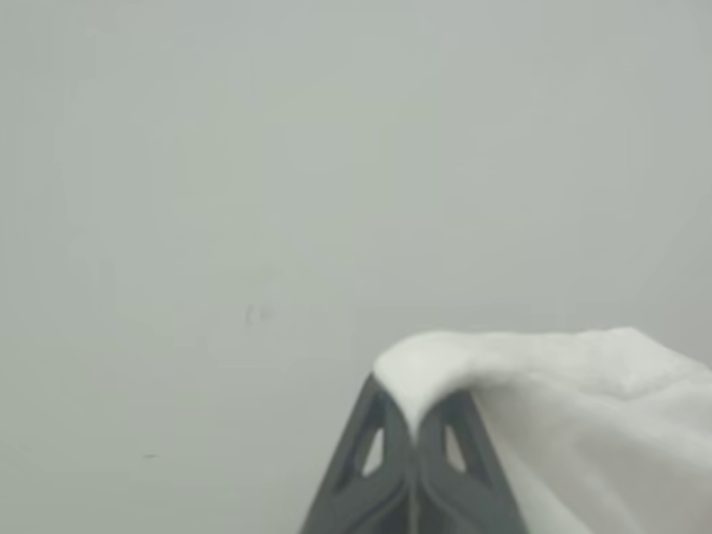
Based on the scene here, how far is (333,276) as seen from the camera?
1.862 feet

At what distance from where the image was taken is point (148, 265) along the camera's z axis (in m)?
0.550

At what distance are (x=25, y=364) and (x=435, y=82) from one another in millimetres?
387

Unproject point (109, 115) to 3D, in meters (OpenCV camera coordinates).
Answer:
(-0.177, -0.110, 0.537)

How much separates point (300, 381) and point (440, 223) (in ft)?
0.578

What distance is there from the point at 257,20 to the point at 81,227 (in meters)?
0.204

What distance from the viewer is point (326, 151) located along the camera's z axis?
557 millimetres

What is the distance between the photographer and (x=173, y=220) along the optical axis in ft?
1.799

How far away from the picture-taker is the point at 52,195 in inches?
21.14

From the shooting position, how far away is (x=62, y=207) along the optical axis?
1.767 feet

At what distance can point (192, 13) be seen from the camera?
53.9 centimetres

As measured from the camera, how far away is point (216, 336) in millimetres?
561

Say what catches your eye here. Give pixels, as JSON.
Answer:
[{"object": "white sleeve", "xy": [609, 442]}]

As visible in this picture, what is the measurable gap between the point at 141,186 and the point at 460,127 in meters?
0.253

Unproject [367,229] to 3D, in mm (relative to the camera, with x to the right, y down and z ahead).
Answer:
(12, -31, 567)
